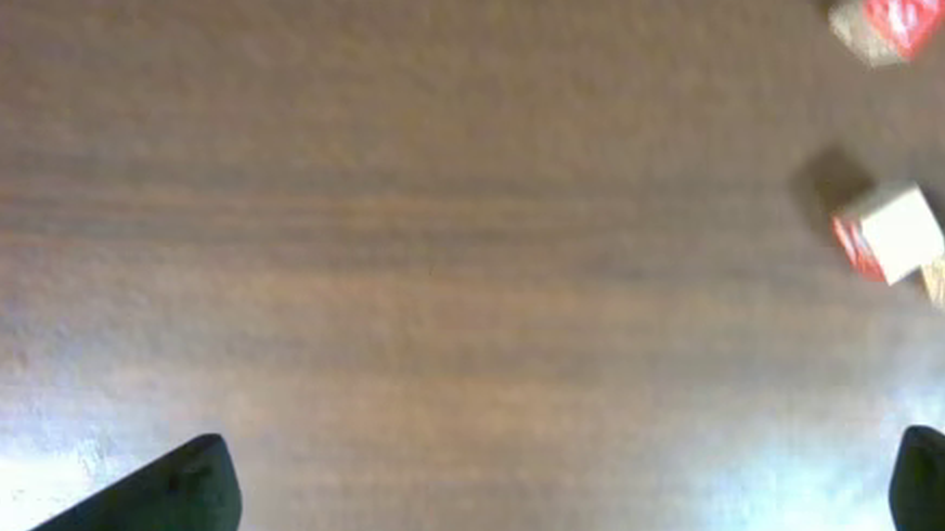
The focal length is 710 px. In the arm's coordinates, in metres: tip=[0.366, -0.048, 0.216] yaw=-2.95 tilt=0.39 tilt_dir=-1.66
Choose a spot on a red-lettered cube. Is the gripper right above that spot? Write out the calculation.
Red-lettered cube: pixel (887, 16)
Spot straight below the gripper: (511, 254)
Error right in the image ≈ 0.156 m
Error up in the image ≈ 0.105 m
Image right, in the arm's axes = (cos(yaw), sin(yaw)) = (cos(-2.95), sin(-2.95)) = (-0.982, -0.190)
Image up, in the arm's axes = (-sin(yaw), cos(yaw)) = (0.190, -0.982)
Move = error right × image right + error up × image up = 0.156 × (-0.982, -0.190) + 0.105 × (0.190, -0.982) = (-0.133, -0.133) m
Target = tip + move = (0.366, -0.048) + (-0.133, -0.133) = (0.233, -0.181) m
Distance to move = √((-0.133)² + (-0.133)²) = 0.188 m
Lined up (within 0.02 m)? 0.188 ≥ 0.02, so no
